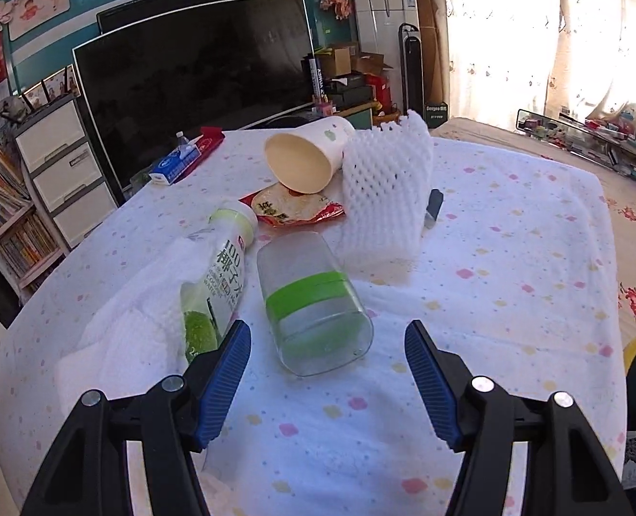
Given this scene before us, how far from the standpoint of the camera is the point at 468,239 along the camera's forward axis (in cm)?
21.4

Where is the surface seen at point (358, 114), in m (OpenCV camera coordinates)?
(0.275, -0.987, 1.853)

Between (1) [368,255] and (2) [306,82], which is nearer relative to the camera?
(1) [368,255]

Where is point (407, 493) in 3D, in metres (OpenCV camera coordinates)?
(0.040, 0.109, 0.100)

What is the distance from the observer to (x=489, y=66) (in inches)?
71.14

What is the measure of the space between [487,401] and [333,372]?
0.10 metres

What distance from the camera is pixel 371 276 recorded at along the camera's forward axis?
205 millimetres

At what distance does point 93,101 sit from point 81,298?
1355 millimetres

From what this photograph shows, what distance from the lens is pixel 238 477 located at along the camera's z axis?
0.381 ft

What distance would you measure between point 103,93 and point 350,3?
192.1 centimetres

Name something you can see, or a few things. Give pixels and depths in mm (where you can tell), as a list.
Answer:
- white dotted cloth (498, 323): 156 mm
- green band (310, 292)
- red snack wrapper (296, 210): 275 mm
- coconut-water bottle (214, 284)
- blue tissue pack (176, 164): 393 mm
- white towel (137, 323): 121 mm

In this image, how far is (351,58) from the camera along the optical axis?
175.3 centimetres

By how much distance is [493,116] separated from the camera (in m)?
2.04

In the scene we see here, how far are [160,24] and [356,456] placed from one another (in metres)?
1.76

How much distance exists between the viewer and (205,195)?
34.3cm

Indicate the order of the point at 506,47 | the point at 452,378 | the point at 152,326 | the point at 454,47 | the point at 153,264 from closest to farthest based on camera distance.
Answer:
1. the point at 452,378
2. the point at 152,326
3. the point at 153,264
4. the point at 506,47
5. the point at 454,47

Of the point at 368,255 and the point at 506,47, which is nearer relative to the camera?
the point at 368,255

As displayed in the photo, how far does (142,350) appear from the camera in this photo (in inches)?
4.50
